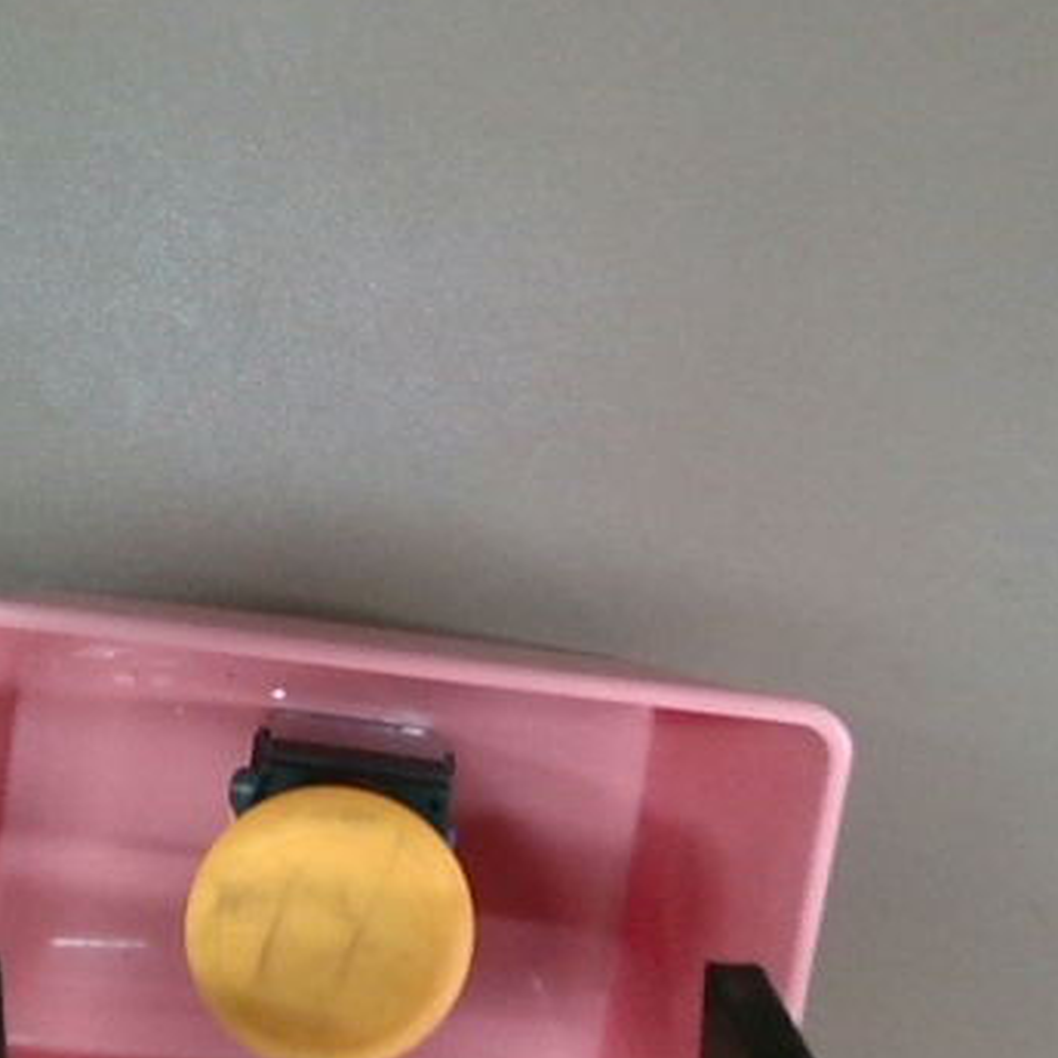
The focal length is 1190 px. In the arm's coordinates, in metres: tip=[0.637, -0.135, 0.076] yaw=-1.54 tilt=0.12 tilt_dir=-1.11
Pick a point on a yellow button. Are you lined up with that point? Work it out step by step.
Yellow button: at (333, 927)
Going straight down, the gripper lands at: (363, 991)
Gap right in the picture ≈ -0.005 m
Gap up in the picture ≈ 0.011 m
Picture right, in the arm's axes = (cos(yaw), sin(yaw)) = (cos(-1.54), sin(-1.54)) = (0.031, -1.000)
Picture up, in the arm's axes = (-sin(yaw), cos(yaw)) = (1.000, 0.031)
Move = gap right × picture right + gap up × picture up = -0.005 × (0.031, -1.000) + 0.011 × (1.000, 0.031) = (0.011, 0.005) m
New position = tip + move = (0.637, -0.135) + (0.011, 0.005) = (0.648, -0.130) m
Distance to move = √(0.011² + 0.005²) = 0.012 m
Lined up (within 0.02 m)? 0.012 < 0.02, so yes
